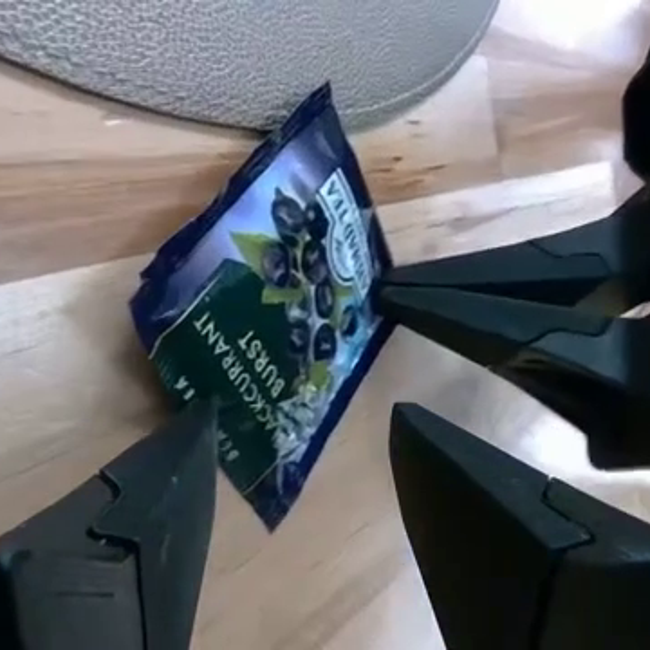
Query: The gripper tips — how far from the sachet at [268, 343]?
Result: Close to 2.3 centimeters.
